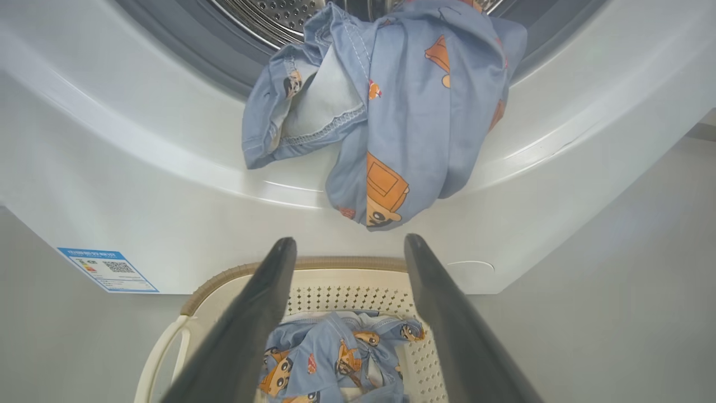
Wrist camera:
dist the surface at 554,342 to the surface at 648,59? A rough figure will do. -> 0.43 meters
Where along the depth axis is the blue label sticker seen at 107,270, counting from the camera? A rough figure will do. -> 0.31 meters
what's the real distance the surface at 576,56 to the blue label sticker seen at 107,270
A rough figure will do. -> 0.50 meters
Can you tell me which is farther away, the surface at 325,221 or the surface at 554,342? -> the surface at 554,342
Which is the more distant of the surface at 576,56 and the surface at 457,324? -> the surface at 576,56
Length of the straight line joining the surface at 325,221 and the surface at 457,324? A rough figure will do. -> 0.21 meters
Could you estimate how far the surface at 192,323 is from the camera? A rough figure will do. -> 0.26 meters
